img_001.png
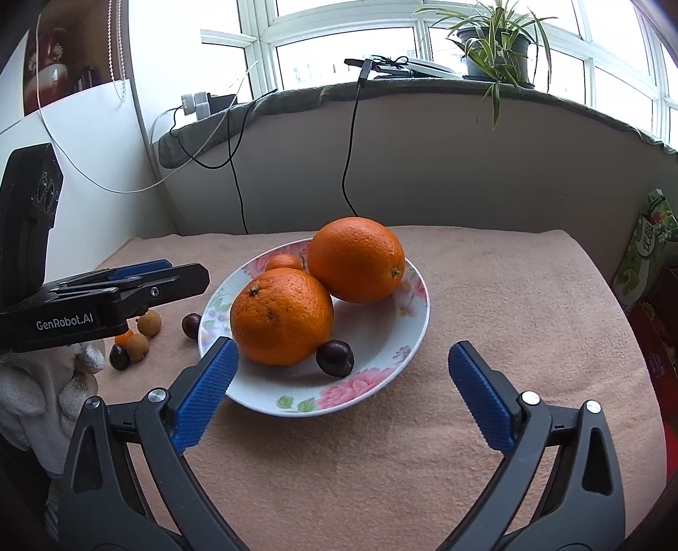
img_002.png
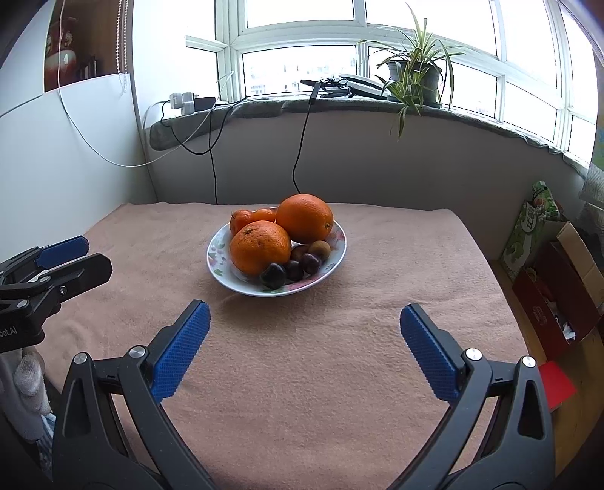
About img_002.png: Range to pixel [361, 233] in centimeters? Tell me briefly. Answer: About 35.1 cm from the camera.
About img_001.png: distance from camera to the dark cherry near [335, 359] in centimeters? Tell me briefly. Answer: 15.3 cm or so.
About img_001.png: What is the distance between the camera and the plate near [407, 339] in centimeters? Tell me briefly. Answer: I'd estimate 15.8 cm.
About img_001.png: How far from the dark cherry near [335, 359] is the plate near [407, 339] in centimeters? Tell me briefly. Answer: Best guess: 4.7 cm.
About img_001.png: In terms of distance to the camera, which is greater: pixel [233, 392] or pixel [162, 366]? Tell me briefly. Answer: Pixel [162, 366] is further away.
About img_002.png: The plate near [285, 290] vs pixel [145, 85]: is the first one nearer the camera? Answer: Yes.
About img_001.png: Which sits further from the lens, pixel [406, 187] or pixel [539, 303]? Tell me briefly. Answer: It's pixel [406, 187].
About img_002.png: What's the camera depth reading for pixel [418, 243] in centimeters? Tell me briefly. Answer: Pixel [418, 243] sits about 32.1 cm away.
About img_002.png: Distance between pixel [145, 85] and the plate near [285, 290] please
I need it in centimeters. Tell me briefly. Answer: My estimate is 76.6 cm.
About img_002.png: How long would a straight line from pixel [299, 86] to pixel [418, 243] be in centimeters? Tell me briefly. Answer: Approximately 117.9 cm.
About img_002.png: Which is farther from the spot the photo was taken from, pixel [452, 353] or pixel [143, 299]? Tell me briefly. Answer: Pixel [143, 299], I'd say.
